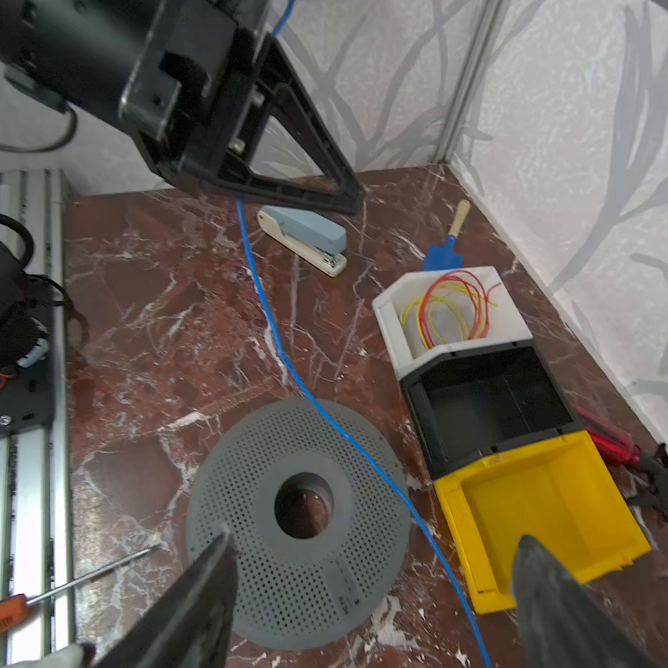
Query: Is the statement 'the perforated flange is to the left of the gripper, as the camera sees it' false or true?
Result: True.
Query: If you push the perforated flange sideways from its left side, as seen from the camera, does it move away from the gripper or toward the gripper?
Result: Toward the gripper.
